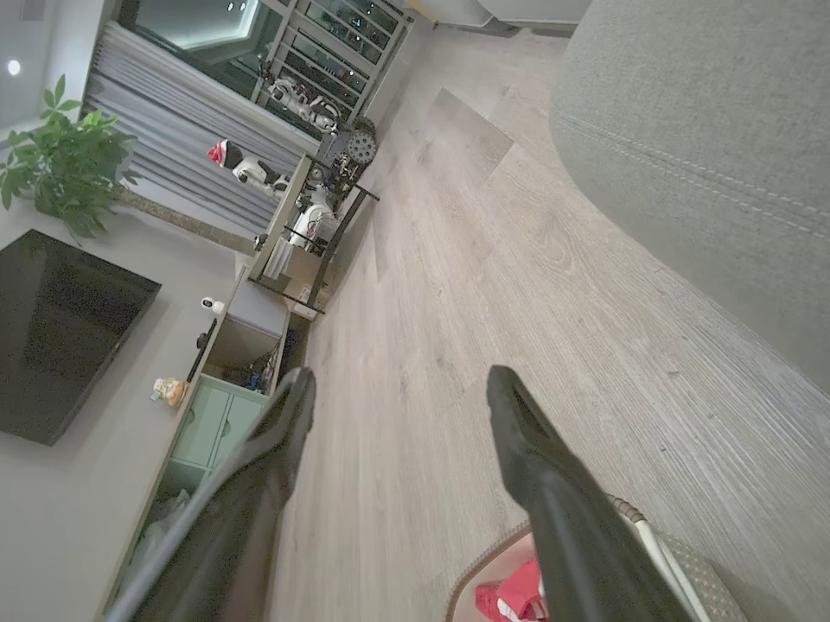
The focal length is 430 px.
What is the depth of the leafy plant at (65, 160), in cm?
312.9
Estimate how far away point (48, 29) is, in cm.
301.1
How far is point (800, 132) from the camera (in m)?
0.183
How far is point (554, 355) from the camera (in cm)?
76.2
